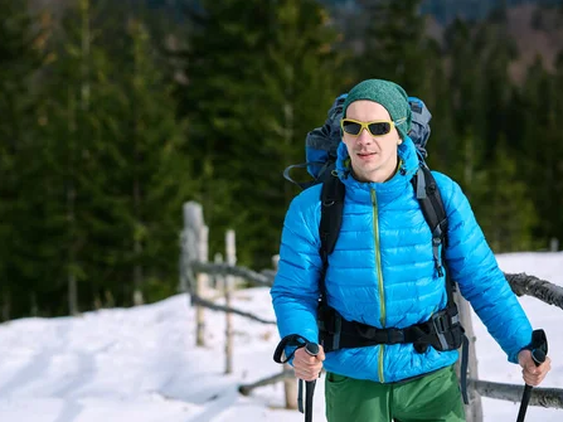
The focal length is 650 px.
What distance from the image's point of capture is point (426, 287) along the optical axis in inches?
98.7

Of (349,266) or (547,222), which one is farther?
(547,222)

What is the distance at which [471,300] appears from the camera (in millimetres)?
2603

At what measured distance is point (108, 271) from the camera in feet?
73.2

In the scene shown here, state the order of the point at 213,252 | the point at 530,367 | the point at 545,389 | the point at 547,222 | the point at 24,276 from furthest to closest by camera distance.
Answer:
1. the point at 547,222
2. the point at 24,276
3. the point at 213,252
4. the point at 545,389
5. the point at 530,367

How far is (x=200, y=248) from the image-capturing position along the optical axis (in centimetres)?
897

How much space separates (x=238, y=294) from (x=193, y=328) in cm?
136

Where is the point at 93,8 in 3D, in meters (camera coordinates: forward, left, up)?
(25.46, 7.37, 7.97)

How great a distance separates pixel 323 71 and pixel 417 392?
21.6 m

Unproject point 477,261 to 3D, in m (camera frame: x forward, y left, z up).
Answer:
(2.55, -0.75, -0.19)

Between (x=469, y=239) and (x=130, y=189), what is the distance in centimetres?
1957

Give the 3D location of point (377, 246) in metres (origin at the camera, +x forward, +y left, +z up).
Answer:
(2.47, -0.36, -0.13)

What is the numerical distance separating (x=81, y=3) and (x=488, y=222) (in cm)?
2334

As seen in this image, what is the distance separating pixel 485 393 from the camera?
3.58 m

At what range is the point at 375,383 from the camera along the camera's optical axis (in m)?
2.50

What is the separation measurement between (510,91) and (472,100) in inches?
265

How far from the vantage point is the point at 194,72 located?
26.7 m

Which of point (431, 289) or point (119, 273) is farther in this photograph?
point (119, 273)

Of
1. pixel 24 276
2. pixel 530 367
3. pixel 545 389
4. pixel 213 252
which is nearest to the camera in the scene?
pixel 530 367

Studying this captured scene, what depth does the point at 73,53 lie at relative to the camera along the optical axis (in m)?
24.4

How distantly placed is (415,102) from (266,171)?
66.4 feet

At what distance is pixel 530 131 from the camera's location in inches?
2012

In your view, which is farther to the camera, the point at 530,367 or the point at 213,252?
the point at 213,252
